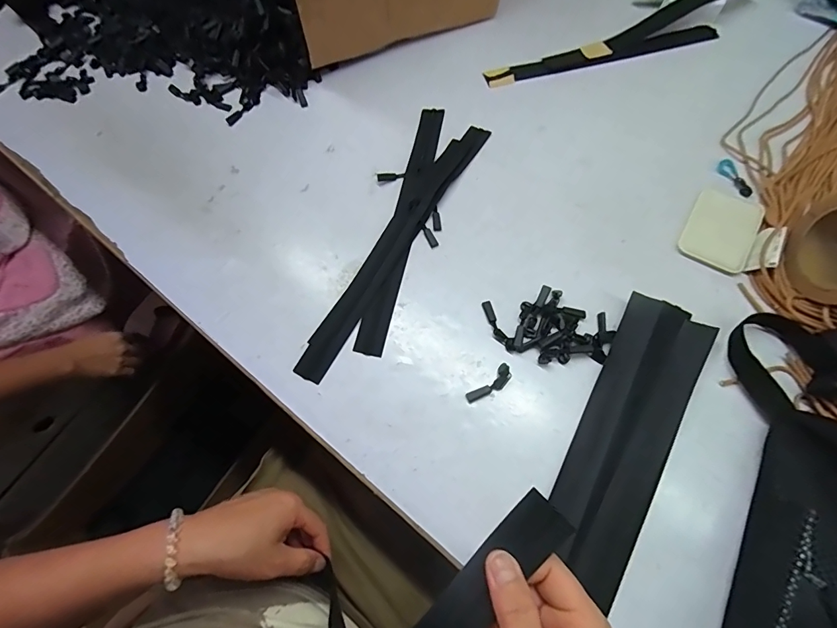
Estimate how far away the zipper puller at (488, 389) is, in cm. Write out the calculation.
Endpoints: (467, 402), (509, 366)
Physical size: about 5.4 cm
Apparent size = sqrt((509 - 467)^2 + (402 - 366)^2) = 55 px
Focal length: about 410 px
Depth = focal length * physical size / apparent size = 410 * 5.4 / 55 = 40.3 cm
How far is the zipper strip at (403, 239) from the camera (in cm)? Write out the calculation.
Endpoints: (477, 129), (303, 378)
Physical size: about 35.2 cm
Apparent size = sqrt((477 - 303)^2 + (378 - 129)^2) = 304 px
Depth = focal length * physical size / apparent size = 410 * 35.2 / 304 = 47.5 cm
